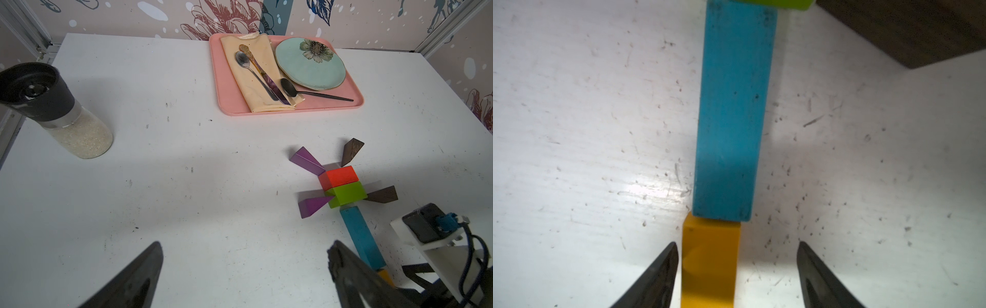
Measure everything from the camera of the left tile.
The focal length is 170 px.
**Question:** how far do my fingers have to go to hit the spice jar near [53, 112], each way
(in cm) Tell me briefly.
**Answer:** Estimate: 23.5 cm left, 3.1 cm up and 14.7 cm forward.

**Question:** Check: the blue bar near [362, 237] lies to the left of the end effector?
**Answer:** no

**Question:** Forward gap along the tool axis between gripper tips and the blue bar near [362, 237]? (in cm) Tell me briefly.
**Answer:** Around 13.6 cm to go.

